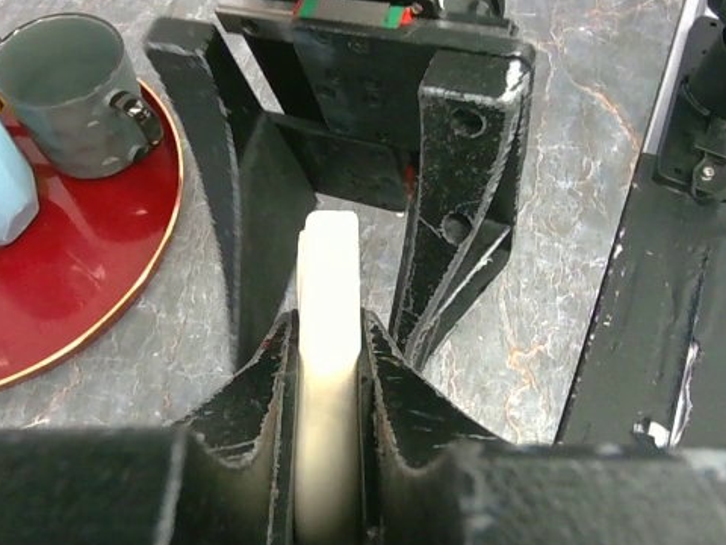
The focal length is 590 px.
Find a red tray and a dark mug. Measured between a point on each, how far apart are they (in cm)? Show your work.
Red tray: at (15, 309), depth ≈ 40.2 cm
Dark mug: at (62, 71), depth ≈ 43.1 cm
Difference across the image ≈ 17.2 cm
Depth difference = 43.1 - 40.2 = 2.9 cm
Distance = sqrt(difference across the image^2 + depth difference^2) = sqrt(17.2^2 + 2.9^2) = 17.4 cm
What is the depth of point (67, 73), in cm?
43.3
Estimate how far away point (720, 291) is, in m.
0.40
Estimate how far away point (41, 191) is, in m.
0.45
